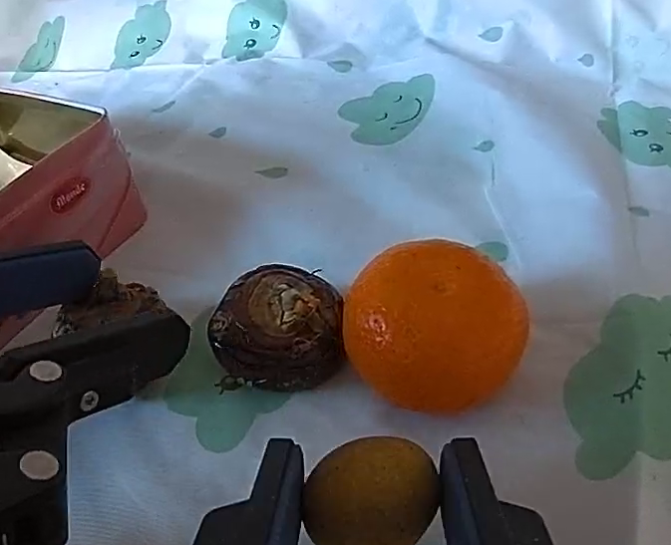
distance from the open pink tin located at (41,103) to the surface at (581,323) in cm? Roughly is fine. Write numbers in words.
twenty-four centimetres
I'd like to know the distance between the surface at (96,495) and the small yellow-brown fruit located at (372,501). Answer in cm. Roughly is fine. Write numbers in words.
nine centimetres
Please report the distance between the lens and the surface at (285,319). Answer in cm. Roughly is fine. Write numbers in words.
sixteen centimetres
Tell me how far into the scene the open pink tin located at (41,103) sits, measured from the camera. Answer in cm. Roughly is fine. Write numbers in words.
twenty-five centimetres
